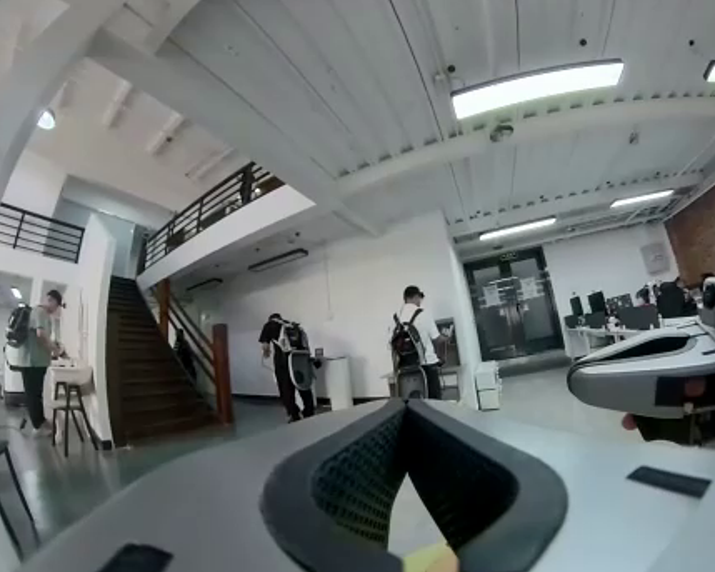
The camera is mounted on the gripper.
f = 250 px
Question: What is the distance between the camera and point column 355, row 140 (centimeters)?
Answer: Relative to the camera, point column 355, row 140 sits at a depth of 206.9cm.

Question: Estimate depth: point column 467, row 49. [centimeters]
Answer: In camera coordinates, point column 467, row 49 has a depth of 115.5cm.

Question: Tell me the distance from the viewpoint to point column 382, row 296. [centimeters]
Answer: From the lens, point column 382, row 296 is about 354.3cm away.

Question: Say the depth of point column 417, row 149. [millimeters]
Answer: From the viewpoint of this photo, point column 417, row 149 is 2177mm away.

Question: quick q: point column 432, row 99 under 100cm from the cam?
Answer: no

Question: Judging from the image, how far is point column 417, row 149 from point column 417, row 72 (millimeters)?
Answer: The vector from point column 417, row 149 to point column 417, row 72 has a length of 833mm.

